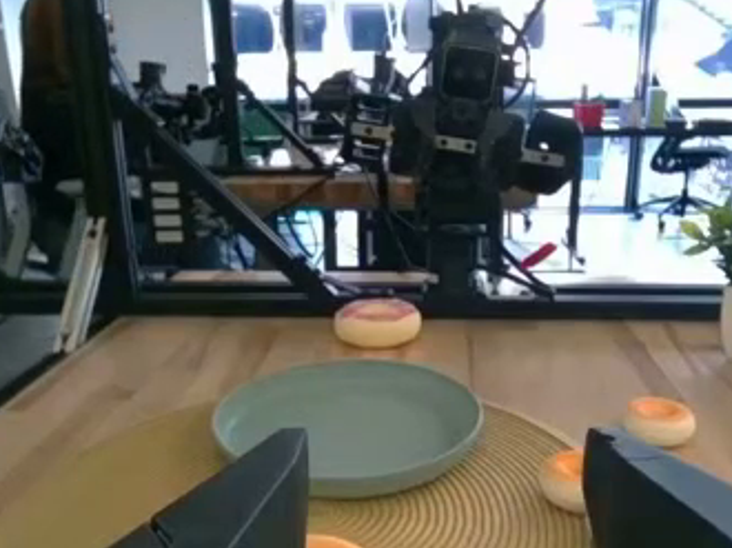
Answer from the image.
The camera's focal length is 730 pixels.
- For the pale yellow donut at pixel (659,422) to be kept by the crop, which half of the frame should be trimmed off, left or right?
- Left.
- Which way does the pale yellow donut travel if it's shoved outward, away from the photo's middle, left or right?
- Right.
